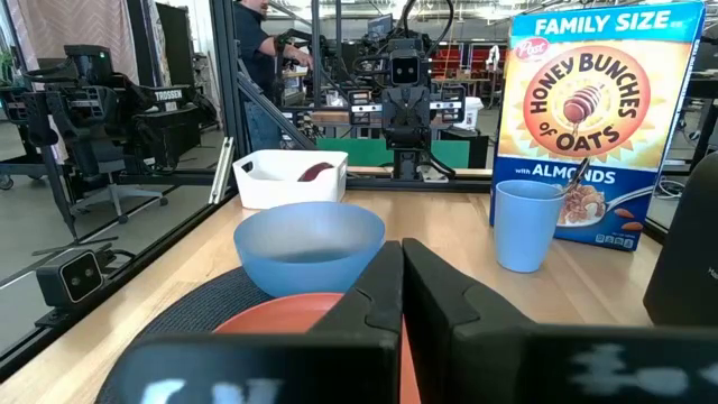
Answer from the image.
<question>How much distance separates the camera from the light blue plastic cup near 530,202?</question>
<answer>Around 40.8 centimetres.</answer>
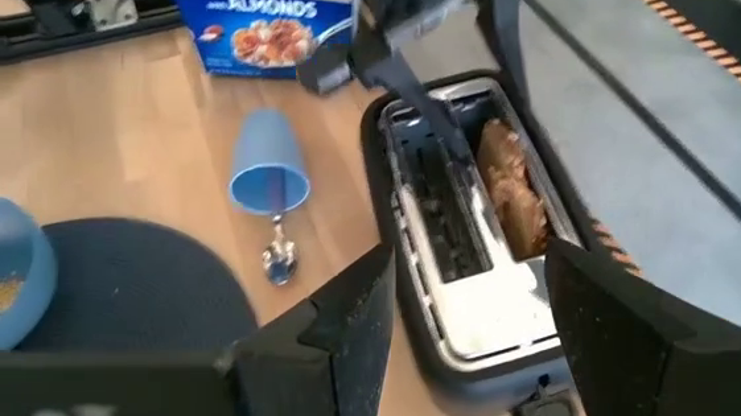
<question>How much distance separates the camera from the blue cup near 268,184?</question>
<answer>Around 47.7 centimetres.</answer>
